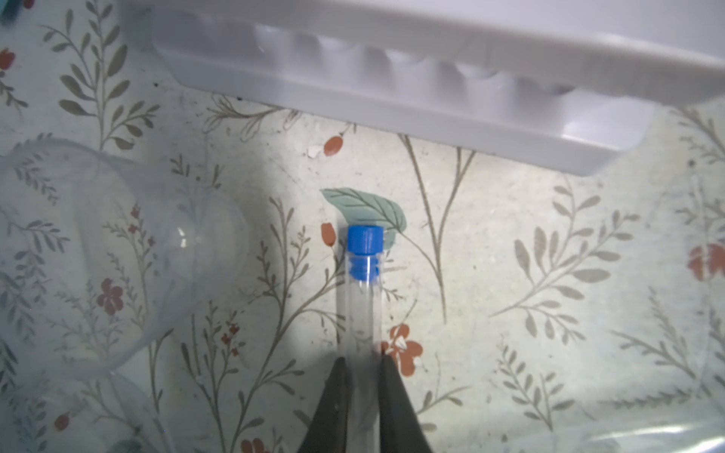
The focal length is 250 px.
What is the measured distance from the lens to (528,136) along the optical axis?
0.253ft

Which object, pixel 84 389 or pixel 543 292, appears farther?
pixel 84 389

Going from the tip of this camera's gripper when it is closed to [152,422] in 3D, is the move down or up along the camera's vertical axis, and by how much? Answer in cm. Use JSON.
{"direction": "down", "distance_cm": 3.1}

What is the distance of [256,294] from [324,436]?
58mm

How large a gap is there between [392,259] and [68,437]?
0.17 m

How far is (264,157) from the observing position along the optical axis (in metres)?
0.10

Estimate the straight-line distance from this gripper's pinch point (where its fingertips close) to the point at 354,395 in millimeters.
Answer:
8

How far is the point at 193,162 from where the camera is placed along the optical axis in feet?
0.34

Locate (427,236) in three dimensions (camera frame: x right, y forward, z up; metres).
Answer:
(0.023, 0.092, -0.004)

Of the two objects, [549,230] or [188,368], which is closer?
[549,230]

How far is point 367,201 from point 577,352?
89 mm

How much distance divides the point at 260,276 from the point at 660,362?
0.14 metres

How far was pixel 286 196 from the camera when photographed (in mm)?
98

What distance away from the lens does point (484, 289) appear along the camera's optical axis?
91mm

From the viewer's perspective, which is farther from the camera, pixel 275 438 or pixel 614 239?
pixel 275 438

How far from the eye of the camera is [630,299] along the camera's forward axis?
0.09 meters

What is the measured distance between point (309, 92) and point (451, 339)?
0.313 ft

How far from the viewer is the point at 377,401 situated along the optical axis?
94 mm

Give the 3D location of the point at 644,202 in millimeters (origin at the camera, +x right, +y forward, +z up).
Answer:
(92, 83, 7)

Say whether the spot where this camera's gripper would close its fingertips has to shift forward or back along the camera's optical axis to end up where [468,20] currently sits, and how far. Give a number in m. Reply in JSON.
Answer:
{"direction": "back", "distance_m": 0.052}

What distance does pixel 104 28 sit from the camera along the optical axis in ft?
0.34

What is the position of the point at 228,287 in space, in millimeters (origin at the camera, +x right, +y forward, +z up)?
(-55, 104, -23)

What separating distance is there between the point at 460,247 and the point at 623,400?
73 mm

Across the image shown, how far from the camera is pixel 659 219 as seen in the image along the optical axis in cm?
8.2

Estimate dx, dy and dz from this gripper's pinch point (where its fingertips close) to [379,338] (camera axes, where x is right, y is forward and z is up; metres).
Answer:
(0.007, 0.001, 0.012)
